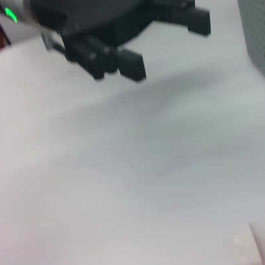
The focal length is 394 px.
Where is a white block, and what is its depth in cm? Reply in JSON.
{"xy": [245, 249], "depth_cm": 29.1}
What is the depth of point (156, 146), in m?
0.404
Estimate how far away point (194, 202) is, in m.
0.336
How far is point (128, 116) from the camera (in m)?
0.460
